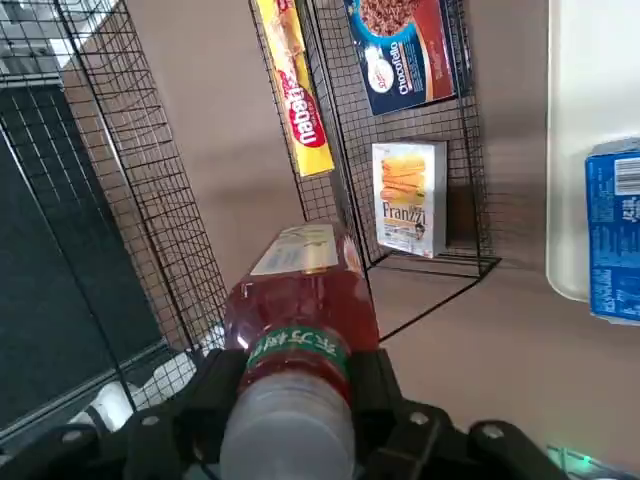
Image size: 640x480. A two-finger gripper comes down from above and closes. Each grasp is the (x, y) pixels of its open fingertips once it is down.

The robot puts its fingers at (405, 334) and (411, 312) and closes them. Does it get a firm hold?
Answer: Yes

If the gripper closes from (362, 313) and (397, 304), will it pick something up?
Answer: No

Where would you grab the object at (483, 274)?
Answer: [[403, 305], [419, 337]]

